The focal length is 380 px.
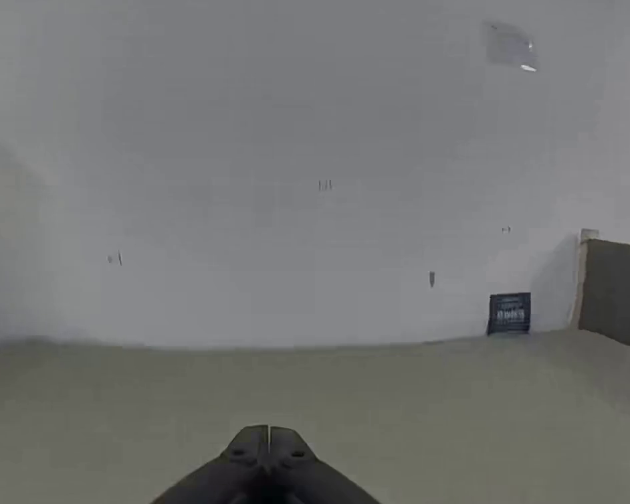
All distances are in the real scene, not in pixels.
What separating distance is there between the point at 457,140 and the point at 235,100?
68.8 cm

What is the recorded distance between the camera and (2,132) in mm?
946

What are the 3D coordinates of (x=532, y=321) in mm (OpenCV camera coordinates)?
(794, 240, 1231)

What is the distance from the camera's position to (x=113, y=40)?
95.8 centimetres

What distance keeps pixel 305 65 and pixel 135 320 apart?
3.075 feet

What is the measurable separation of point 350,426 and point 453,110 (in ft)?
3.188

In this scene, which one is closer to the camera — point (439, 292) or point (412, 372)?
point (412, 372)

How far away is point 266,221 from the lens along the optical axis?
42.86 inches

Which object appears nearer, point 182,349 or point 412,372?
point 412,372

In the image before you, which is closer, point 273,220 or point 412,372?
point 412,372

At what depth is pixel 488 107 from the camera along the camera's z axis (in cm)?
112.7

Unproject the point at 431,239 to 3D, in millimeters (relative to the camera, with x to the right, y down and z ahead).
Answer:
(363, -42, 1154)

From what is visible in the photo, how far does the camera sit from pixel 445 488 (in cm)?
47.4

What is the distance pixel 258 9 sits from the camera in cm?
100.2

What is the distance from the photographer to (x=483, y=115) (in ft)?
3.700

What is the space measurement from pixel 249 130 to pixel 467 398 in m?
0.897

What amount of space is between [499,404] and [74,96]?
1426 millimetres

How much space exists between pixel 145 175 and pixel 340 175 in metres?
0.577

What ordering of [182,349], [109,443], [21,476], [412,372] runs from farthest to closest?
[182,349]
[412,372]
[109,443]
[21,476]

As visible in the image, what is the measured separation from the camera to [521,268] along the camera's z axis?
3.953ft

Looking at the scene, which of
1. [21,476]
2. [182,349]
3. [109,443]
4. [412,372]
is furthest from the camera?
[182,349]

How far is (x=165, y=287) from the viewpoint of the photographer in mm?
1076

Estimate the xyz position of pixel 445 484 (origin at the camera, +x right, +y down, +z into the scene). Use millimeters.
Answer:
(205, 344, 481)
